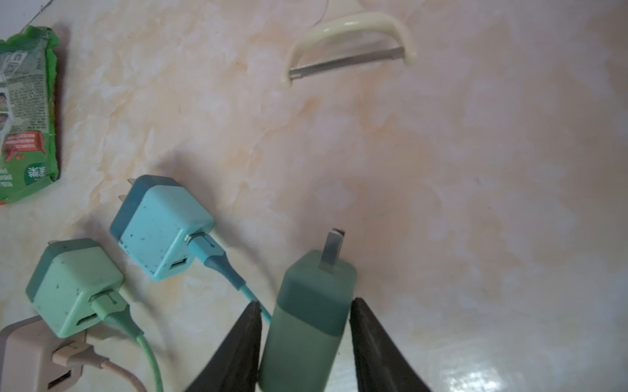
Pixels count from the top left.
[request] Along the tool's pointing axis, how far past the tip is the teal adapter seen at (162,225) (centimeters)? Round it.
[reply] ~4 centimeters
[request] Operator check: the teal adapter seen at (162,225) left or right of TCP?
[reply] Left
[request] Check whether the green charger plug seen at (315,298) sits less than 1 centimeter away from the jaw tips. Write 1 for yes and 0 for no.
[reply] 0
